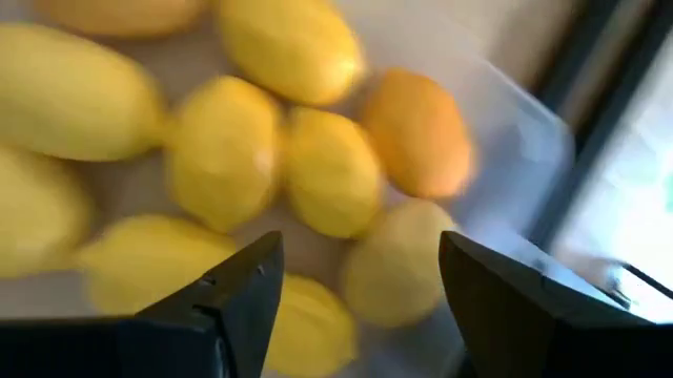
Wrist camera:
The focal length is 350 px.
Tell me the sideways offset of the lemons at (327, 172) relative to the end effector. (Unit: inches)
Left 0.6 in
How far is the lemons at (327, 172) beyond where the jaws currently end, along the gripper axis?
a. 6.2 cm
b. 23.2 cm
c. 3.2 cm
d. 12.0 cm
a
